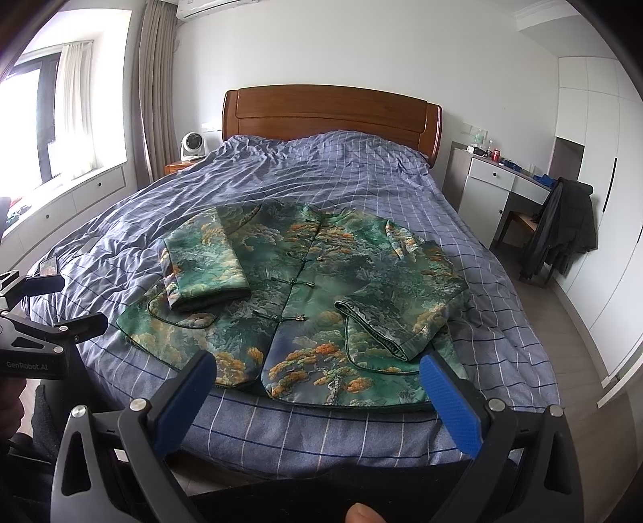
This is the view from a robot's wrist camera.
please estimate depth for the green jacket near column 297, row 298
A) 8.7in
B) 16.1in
B) 16.1in
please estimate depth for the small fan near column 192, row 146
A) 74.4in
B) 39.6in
A) 74.4in
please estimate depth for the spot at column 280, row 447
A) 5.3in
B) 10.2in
B) 10.2in
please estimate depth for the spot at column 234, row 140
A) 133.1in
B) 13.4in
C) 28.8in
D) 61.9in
D) 61.9in
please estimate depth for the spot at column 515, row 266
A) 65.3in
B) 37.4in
A) 65.3in
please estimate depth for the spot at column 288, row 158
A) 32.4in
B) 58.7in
B) 58.7in
